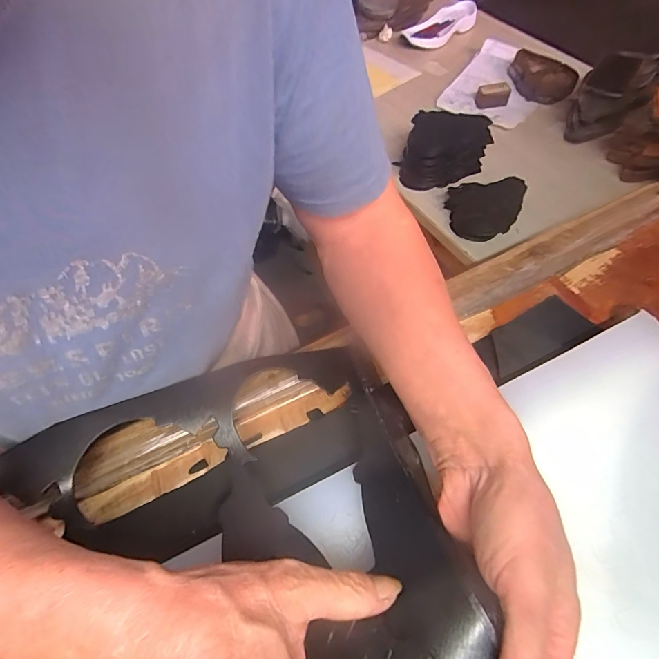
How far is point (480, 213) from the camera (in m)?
0.705
